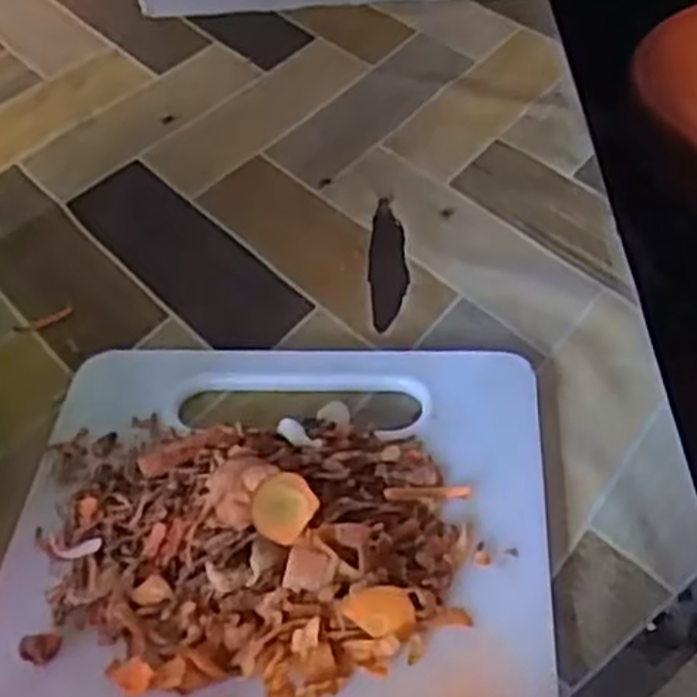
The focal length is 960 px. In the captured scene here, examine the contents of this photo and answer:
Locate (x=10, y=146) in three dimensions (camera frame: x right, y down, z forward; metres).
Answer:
(-0.203, -0.123, 0.593)

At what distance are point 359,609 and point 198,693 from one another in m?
0.059

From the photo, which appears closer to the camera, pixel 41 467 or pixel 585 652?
pixel 585 652

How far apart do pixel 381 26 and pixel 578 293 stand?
296 millimetres

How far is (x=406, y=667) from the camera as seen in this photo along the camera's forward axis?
33.0cm

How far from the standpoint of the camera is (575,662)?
33.4cm

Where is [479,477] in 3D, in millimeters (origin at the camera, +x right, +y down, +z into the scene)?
(52, 50, 378)

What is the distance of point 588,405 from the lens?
405mm

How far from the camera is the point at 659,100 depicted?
0.728 m

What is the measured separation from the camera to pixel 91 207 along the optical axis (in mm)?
524

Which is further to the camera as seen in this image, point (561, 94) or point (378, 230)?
point (561, 94)

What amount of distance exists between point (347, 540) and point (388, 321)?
13.1 cm

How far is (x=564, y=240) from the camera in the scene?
0.481 metres

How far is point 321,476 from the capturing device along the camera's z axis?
14.57 inches

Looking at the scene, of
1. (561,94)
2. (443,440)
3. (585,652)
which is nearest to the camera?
(585,652)

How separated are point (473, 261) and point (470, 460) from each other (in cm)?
12.5

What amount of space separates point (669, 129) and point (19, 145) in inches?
18.21

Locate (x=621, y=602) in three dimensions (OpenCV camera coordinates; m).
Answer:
(0.099, 0.091, 0.345)

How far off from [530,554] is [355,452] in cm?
7.8

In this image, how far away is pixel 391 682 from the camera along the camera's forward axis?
12.92 inches

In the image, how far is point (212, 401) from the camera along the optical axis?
428 millimetres

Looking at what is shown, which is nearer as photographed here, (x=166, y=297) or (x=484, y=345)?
(x=484, y=345)

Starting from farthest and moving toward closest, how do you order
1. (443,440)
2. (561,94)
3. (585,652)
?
(561,94)
(443,440)
(585,652)
